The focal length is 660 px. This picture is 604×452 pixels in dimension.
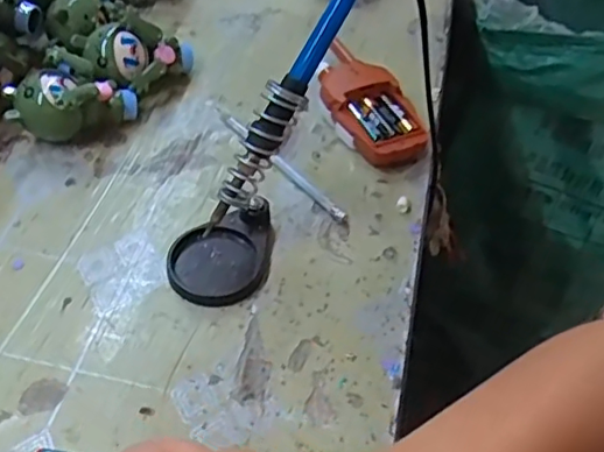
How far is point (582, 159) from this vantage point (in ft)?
2.750

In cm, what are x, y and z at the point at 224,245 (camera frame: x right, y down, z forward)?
(-5.6, 1.4, 47.3)

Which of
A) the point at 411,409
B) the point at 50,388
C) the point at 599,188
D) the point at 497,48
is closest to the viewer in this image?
the point at 50,388

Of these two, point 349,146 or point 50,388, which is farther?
point 349,146

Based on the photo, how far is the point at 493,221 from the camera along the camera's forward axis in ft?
2.866

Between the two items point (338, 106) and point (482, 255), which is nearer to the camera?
point (338, 106)

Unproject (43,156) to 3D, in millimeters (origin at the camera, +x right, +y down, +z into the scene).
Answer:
(-215, -58, 535)

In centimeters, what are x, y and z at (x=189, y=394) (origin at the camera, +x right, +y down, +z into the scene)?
(-6.9, 10.4, 39.6)

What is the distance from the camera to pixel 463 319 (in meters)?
0.936

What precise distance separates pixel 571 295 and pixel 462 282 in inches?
5.98

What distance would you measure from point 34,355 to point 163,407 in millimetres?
94

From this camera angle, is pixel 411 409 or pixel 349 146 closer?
pixel 349 146

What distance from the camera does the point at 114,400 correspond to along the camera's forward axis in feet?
1.285

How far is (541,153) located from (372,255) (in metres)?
0.460

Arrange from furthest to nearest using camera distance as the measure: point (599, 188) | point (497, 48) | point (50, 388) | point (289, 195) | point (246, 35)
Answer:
point (599, 188)
point (497, 48)
point (246, 35)
point (289, 195)
point (50, 388)

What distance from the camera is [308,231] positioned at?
1.617 ft

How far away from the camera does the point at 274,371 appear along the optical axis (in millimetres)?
410

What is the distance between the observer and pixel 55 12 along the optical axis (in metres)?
0.561

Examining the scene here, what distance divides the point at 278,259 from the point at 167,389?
0.412ft

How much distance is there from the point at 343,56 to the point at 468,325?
0.488m

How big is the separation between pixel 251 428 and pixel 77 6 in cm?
40.7

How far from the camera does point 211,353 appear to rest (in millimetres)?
417

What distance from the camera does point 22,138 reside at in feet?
1.785
